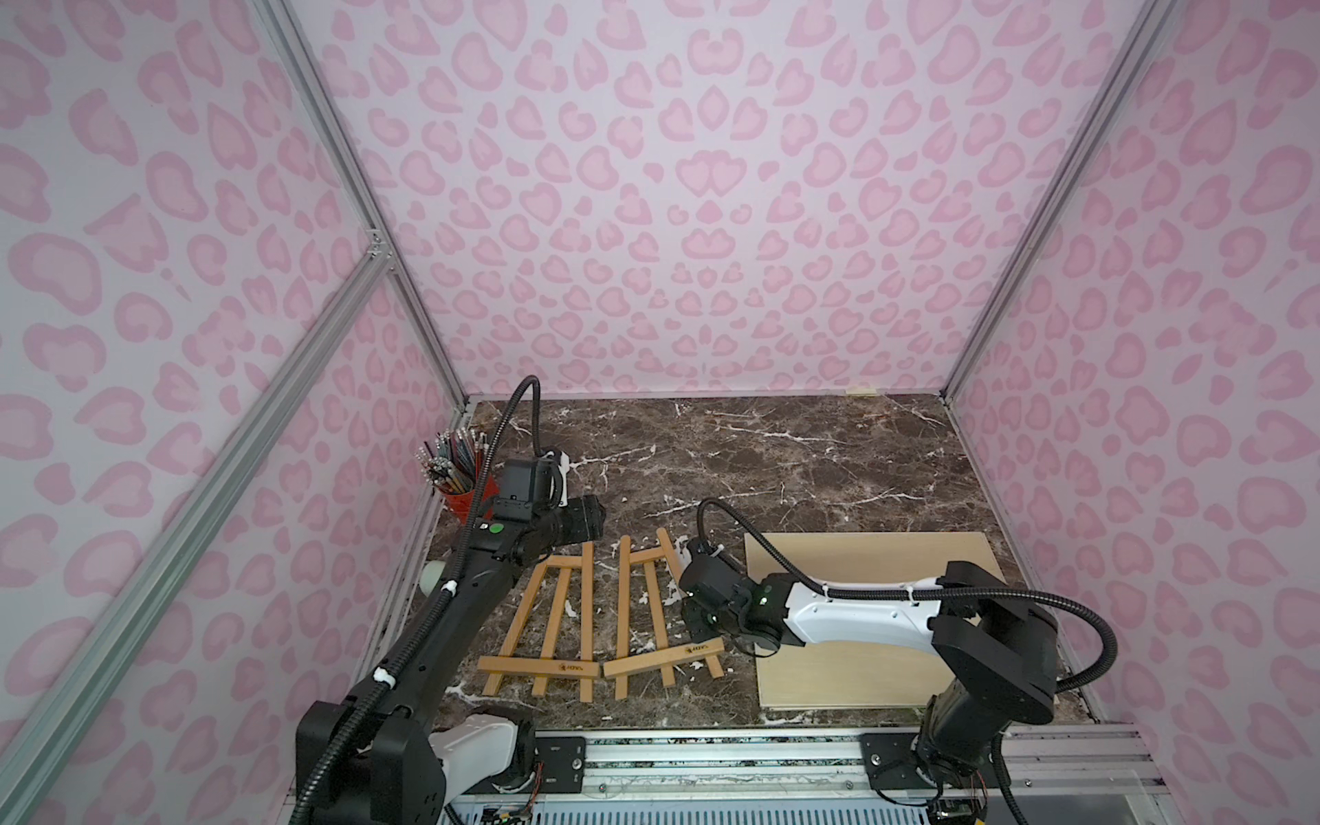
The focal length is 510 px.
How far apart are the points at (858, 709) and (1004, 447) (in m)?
0.645
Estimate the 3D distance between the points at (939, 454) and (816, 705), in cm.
61.4
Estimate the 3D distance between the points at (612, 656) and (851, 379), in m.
0.835
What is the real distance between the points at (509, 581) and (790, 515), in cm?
62.1
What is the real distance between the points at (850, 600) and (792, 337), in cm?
73.1
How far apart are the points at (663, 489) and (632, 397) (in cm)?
28.3
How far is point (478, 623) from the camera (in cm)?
51.6
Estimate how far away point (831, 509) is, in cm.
103.6
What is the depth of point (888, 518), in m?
1.020
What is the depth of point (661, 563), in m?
0.956
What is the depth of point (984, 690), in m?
0.460
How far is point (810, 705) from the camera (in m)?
0.797
